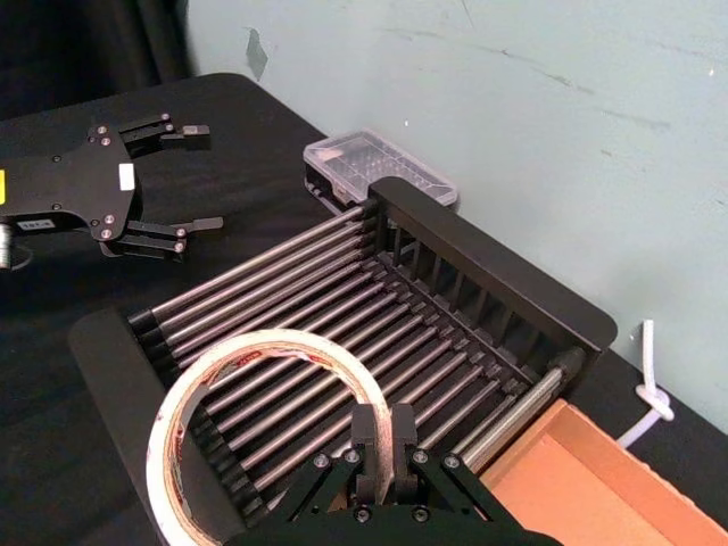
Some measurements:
Find the distance between the spot at pixel (109, 380) and the spot at pixel (32, 92).
(1) 1518 millimeters (2) 864 millimeters
-> 2
How far is the spot at pixel (296, 179) located from the spot at pixel (445, 264)?
(1) 365 millimeters (2) 246 millimeters
-> 2
depth from camera for the spot at pixel (445, 264)
(1) 777 millimeters (2) 534 millimeters (3) 367 millimeters (4) 252 millimeters
-> 3
The spot at pixel (32, 92) or the spot at pixel (109, 380): which one is nearer the camera?
(1) the spot at pixel (32, 92) (2) the spot at pixel (109, 380)
-> 2
Do you think the spot at pixel (112, 528) or the spot at pixel (296, 179) is closer to the camera?
(1) the spot at pixel (296, 179) (2) the spot at pixel (112, 528)
-> 2
